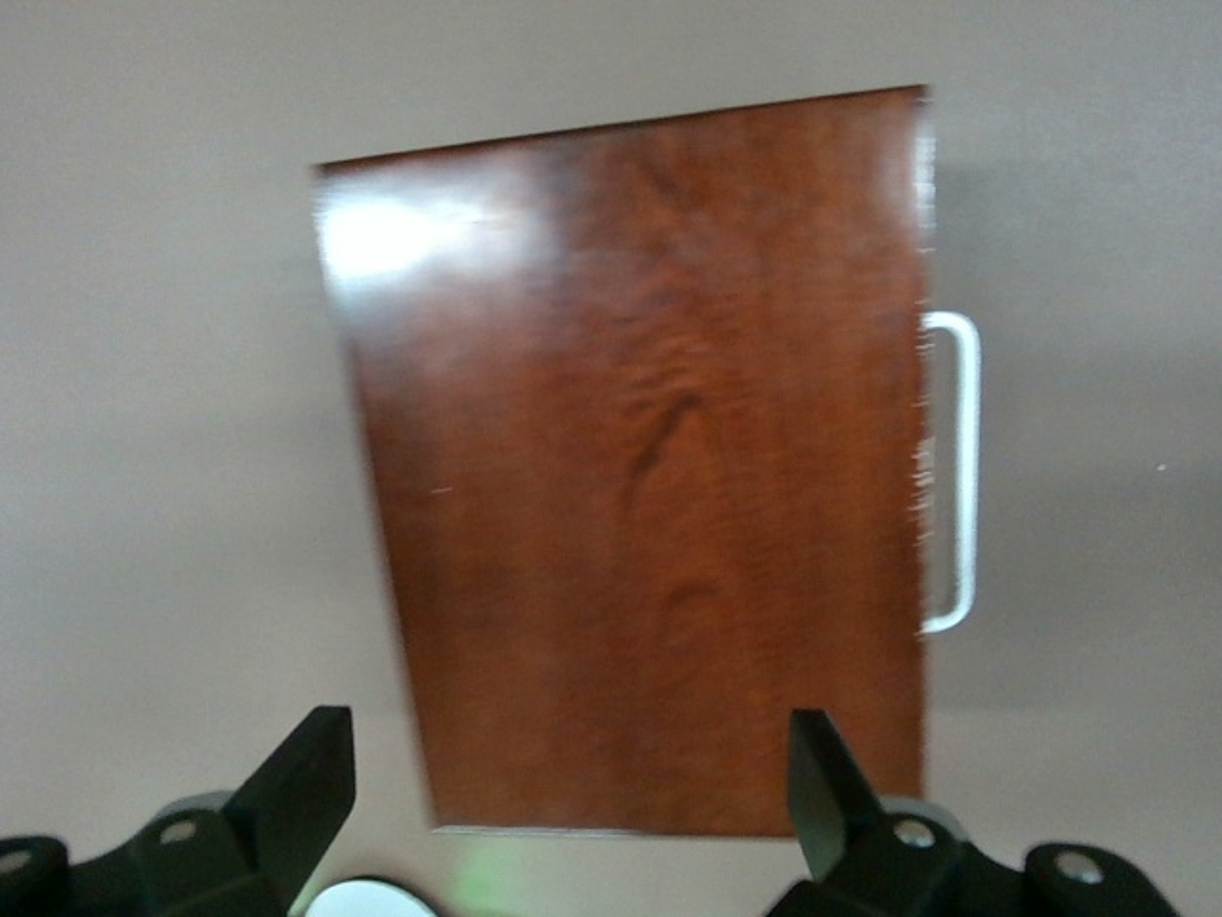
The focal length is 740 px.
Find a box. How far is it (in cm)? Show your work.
Pixel: (652, 461)
Opposite edges: (616, 126), (708, 835)
Apparent size = √((708 - 616)² + (835 - 126)²) = 715 px
Real size ≈ 34.1 cm
Distance from the camera = focal length · real size / apparent size = 740 · 34.1 / 715 = 35.3 cm
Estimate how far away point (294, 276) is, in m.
0.562
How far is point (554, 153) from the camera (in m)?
0.309
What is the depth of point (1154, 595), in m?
0.524
